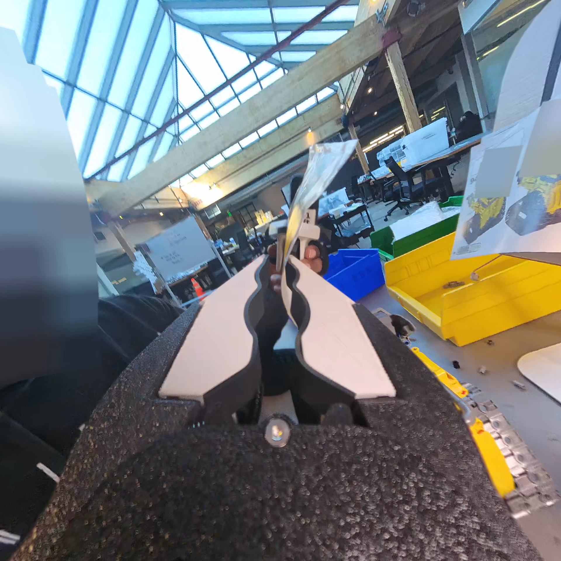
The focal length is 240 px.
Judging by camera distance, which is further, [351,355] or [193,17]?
[193,17]

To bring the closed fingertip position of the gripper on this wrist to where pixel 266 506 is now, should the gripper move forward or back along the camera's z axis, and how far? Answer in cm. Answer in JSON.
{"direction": "back", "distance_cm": 11.1}

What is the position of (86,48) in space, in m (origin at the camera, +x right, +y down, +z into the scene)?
(-3.565, -4.262, 4.321)

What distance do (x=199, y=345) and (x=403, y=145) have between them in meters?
4.663

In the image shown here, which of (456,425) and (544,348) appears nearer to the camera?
(456,425)

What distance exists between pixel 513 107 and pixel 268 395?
1.759 feet

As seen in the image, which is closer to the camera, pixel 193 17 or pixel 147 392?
pixel 147 392

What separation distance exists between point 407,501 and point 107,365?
0.406 m

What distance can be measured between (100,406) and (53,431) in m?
0.304

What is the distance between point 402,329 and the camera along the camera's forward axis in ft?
0.692

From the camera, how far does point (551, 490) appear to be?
0.575 feet

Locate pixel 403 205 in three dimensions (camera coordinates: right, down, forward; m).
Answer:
(2.233, -1.370, 4.287)

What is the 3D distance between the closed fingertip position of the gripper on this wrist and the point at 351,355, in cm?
9.0

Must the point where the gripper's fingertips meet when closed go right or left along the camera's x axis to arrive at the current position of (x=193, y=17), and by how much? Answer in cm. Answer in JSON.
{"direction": "left", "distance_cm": 182.9}

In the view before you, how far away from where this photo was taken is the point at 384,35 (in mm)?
4270

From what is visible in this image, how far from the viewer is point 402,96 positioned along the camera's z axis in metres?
4.307

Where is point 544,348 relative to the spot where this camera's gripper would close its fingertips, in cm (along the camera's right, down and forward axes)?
(33.4, 10.0, 14.5)

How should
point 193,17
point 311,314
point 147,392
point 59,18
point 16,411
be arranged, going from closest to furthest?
point 147,392, point 311,314, point 16,411, point 59,18, point 193,17

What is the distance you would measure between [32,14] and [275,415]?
6.555 meters

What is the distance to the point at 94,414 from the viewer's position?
0.198 feet

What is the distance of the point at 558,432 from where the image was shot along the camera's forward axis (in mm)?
224

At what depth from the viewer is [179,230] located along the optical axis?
3.062 meters

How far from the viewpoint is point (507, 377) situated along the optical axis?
29.0 centimetres

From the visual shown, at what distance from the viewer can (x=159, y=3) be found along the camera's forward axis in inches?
183.43

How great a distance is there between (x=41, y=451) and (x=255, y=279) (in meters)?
0.310

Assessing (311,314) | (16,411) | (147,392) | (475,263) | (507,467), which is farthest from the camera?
(475,263)

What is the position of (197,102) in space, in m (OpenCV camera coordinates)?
(-1.706, -3.675, 4.865)
